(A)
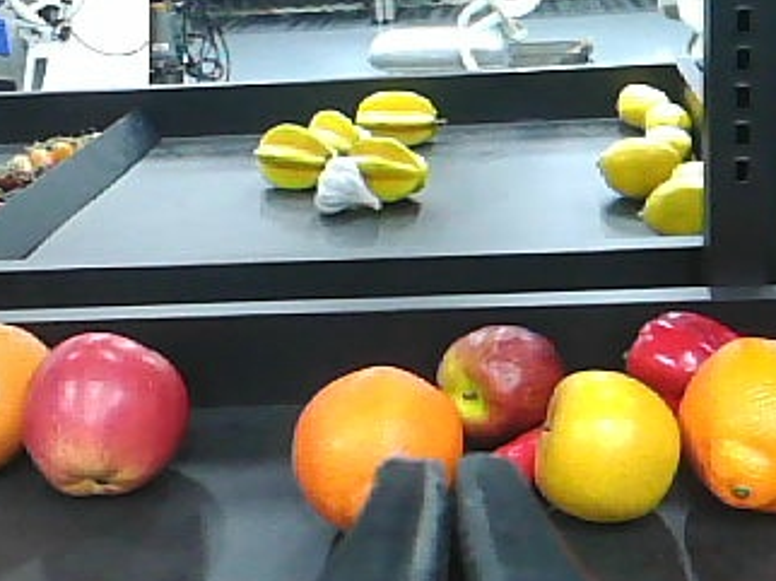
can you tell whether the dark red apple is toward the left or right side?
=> left
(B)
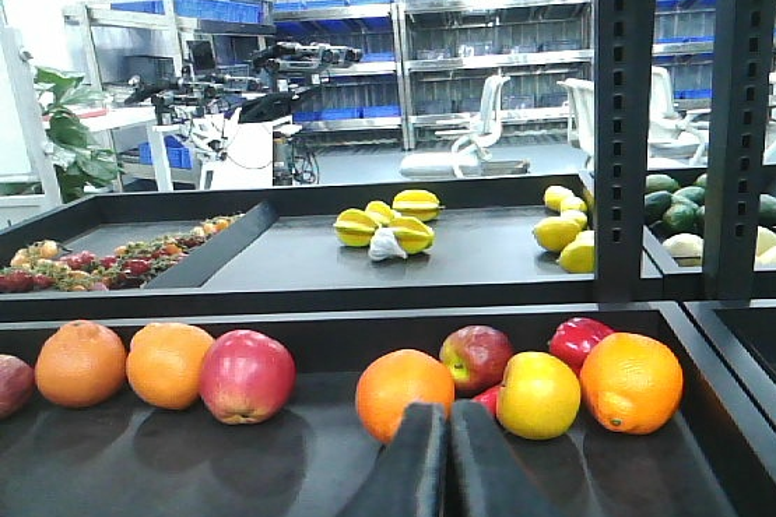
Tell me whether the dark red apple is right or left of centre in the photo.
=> left
